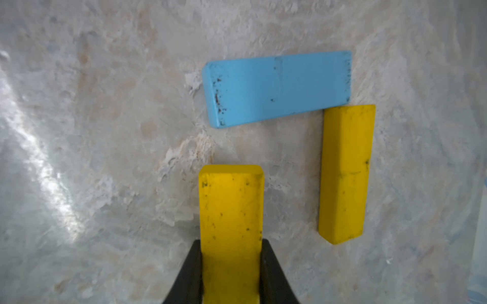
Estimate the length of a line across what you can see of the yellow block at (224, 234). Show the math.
Physical size ≈ 2.8 cm
Opposite edges: (201, 234), (261, 234)
Size in the image = 261 - 201 = 60 px
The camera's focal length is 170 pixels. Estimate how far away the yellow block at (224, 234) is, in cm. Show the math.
Distance = focal length · physical size / size in the image = 170 · 2.8 / 60 = 7.9 cm
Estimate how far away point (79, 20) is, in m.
0.07
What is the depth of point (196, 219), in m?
0.10
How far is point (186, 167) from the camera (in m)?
0.09
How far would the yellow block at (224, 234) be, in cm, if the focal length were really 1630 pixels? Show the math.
Distance = focal length · physical size / size in the image = 1630 · 2.8 / 60 = 76.1 cm
